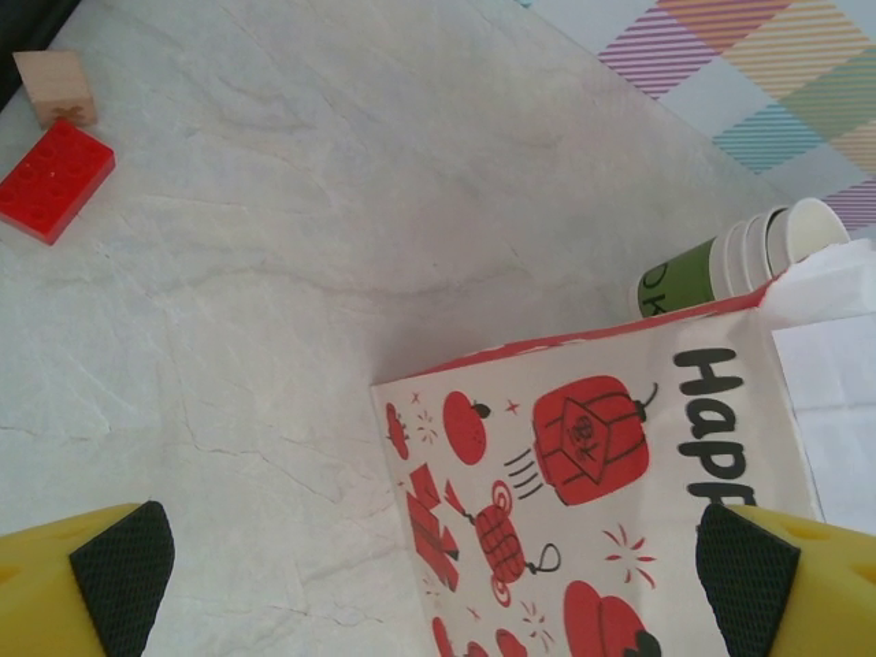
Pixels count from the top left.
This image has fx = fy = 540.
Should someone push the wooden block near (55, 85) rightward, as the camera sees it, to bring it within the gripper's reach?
Yes
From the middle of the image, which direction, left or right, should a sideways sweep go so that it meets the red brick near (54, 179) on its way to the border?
Left
